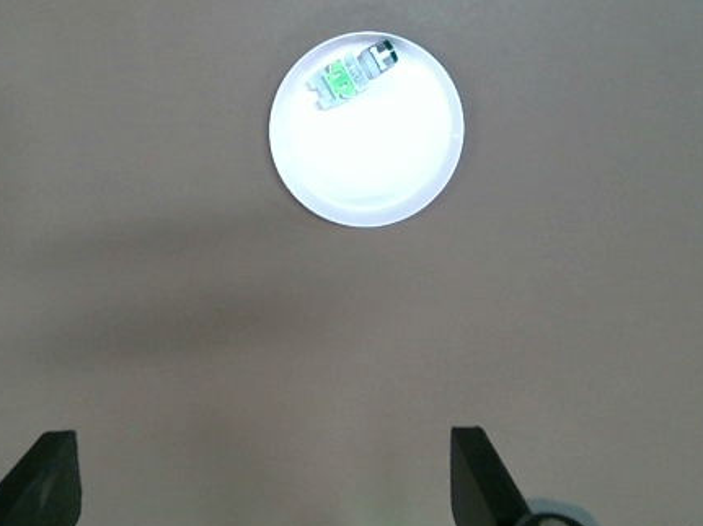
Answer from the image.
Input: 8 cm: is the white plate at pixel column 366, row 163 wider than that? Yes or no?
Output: yes
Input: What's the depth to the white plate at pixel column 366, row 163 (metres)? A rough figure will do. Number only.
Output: 0.62
